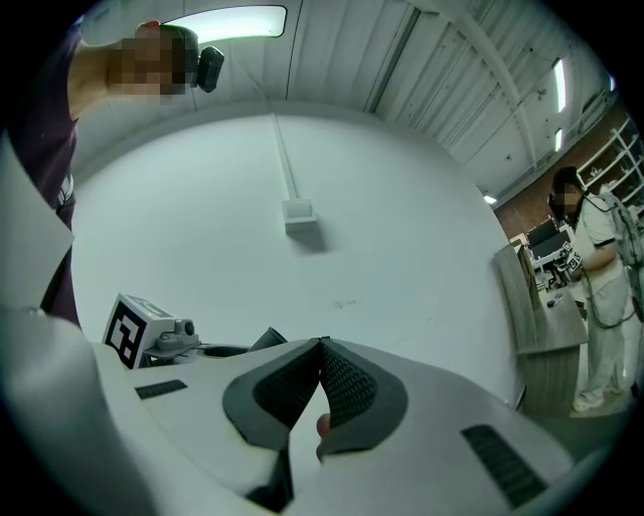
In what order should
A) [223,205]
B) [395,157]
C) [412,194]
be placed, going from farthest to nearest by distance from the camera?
1. [395,157]
2. [412,194]
3. [223,205]

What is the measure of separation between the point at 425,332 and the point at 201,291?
645 mm

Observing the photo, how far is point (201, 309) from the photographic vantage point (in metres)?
0.298

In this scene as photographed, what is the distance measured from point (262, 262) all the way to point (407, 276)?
440 mm

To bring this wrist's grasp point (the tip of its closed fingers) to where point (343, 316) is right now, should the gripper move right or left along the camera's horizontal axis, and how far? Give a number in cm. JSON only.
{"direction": "right", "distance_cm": 6.1}

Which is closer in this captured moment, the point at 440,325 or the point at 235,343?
the point at 235,343

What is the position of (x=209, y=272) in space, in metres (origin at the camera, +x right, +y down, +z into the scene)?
(-0.285, 0.033, 0.334)

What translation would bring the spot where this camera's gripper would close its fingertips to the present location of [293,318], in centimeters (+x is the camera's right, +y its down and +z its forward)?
(-6.1, 8.8, 23.6)

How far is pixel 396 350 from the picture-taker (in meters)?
0.362

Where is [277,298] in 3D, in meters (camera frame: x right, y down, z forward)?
(-0.108, 0.094, 0.351)

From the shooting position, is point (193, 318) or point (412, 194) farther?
point (412, 194)

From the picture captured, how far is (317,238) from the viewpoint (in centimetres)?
43.3

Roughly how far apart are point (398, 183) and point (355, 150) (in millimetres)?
277

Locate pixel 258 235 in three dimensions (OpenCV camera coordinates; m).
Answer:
(-0.177, -0.067, 0.398)

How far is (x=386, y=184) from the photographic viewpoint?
60.9cm

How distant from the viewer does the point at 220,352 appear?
162 millimetres

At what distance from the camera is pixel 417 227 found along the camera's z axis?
0.553 meters

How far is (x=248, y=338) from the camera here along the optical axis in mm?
303

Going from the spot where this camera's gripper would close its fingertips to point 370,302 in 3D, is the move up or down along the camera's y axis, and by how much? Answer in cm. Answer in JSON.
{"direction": "down", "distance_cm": 6.6}

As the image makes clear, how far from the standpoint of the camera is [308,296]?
369 millimetres

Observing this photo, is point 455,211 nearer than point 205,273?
No

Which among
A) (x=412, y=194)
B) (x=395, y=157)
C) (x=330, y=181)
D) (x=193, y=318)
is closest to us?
(x=193, y=318)

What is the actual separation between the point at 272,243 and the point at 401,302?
41.5cm

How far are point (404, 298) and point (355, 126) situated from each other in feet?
3.557

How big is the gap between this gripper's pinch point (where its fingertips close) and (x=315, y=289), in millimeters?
274

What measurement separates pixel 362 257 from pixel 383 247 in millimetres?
93

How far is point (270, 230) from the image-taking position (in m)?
0.412
